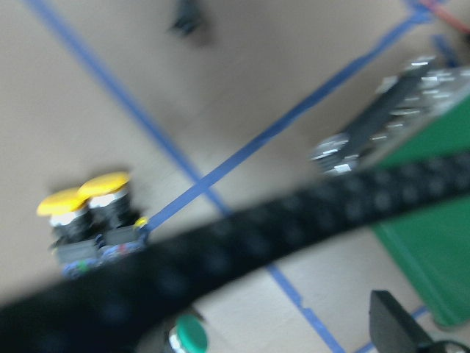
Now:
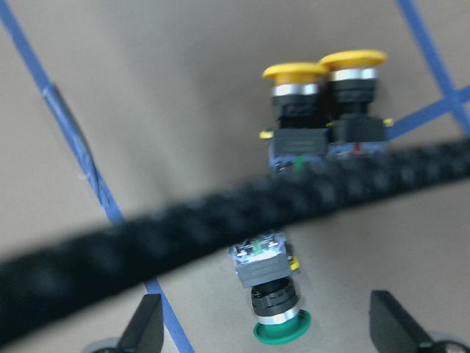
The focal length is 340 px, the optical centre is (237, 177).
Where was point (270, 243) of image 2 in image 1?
hidden
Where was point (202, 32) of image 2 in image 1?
out of view
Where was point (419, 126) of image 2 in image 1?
[182, 209]
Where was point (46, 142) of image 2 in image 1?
out of view
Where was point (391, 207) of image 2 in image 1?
hidden
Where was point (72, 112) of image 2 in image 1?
out of view
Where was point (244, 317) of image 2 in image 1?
out of view
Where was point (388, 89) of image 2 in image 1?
[151, 186]
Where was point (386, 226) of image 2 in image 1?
hidden
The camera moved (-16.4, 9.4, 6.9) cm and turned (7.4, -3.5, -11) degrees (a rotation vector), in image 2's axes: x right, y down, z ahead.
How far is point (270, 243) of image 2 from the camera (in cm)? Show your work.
Same point in image 1: hidden, so can't triangulate
Estimated depth ≈ 21.0 cm
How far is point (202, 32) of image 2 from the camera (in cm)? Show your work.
Same point in image 1: out of view, so can't triangulate
Estimated depth ≈ 23.1 cm
